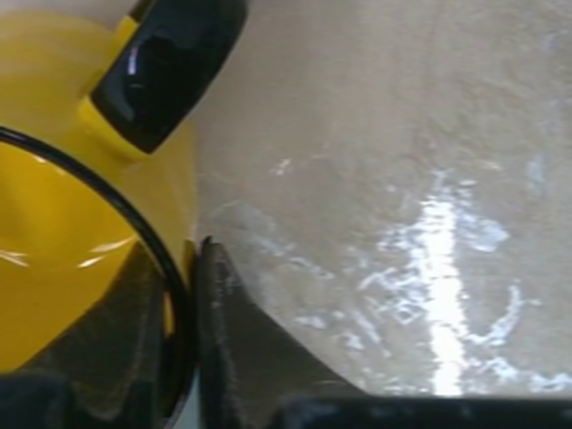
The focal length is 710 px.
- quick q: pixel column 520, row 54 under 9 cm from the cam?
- No
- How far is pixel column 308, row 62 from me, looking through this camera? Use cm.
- 19.3 cm
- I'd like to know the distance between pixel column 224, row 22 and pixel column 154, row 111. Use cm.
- 1.8 cm
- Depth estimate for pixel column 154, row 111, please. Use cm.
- 11.2 cm
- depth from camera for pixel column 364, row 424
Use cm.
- 3.4 cm
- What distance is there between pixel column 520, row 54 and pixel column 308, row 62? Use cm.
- 5.3 cm
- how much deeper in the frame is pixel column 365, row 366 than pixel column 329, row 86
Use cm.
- 3.4 cm
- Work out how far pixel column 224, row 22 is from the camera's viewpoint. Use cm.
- 11.1 cm
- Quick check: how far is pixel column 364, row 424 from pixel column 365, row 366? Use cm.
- 19.9 cm
